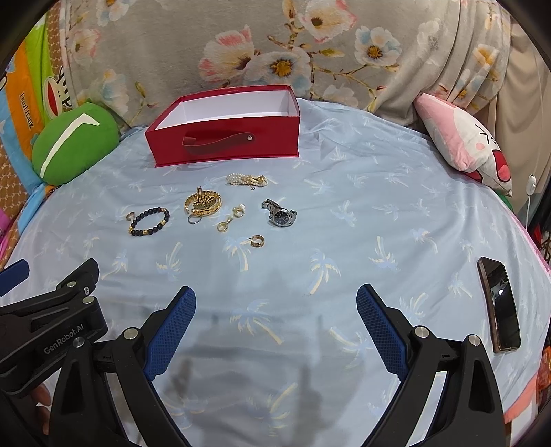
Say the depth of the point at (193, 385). The depth is 14 cm.
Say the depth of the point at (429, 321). The depth is 18 cm.
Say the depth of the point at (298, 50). The depth is 47 cm.
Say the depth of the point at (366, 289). The depth is 10 cm.
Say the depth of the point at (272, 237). The depth is 27 cm.
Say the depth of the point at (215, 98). The depth is 51 cm.
